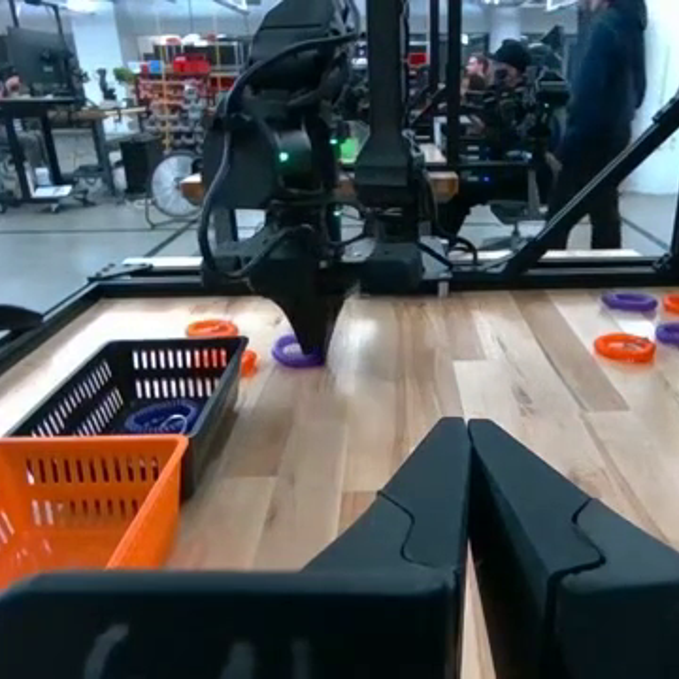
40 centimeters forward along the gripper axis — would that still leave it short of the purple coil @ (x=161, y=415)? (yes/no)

no

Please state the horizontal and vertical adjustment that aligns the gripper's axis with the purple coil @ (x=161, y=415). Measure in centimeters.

left by 20.8 centimeters, down by 15.3 centimeters

